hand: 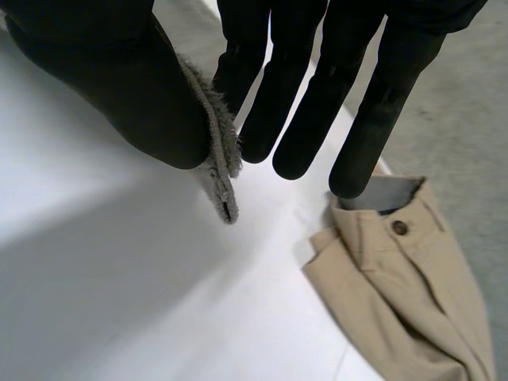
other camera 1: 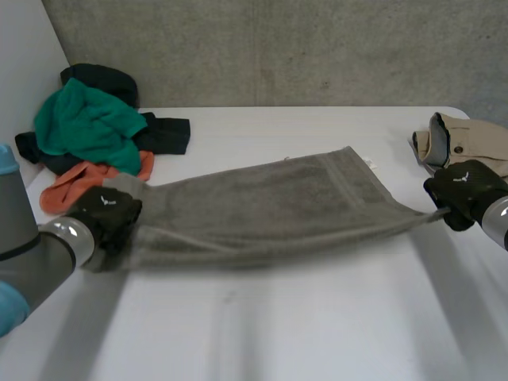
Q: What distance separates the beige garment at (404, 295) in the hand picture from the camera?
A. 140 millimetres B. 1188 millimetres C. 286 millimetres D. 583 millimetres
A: C
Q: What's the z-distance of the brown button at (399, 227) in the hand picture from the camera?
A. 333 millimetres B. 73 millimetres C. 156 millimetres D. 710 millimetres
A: A
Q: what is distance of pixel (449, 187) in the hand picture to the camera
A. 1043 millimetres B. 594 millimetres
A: B
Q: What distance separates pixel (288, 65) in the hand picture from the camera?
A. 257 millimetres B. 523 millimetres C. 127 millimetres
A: C
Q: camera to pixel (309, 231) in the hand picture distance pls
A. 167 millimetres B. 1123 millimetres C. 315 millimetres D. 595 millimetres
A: C
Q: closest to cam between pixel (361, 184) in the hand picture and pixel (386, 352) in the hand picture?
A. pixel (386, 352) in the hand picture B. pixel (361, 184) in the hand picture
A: B
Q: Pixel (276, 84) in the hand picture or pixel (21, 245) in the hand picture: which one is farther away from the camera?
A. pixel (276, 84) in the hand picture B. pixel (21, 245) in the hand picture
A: B
